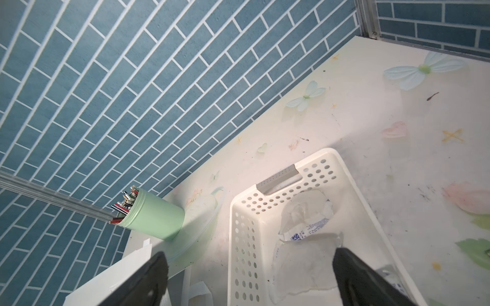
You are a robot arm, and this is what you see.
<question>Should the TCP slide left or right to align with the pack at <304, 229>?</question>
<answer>right</answer>
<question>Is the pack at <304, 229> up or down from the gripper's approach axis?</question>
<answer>down</answer>
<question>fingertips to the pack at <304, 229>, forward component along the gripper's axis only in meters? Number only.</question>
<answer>0.142</answer>
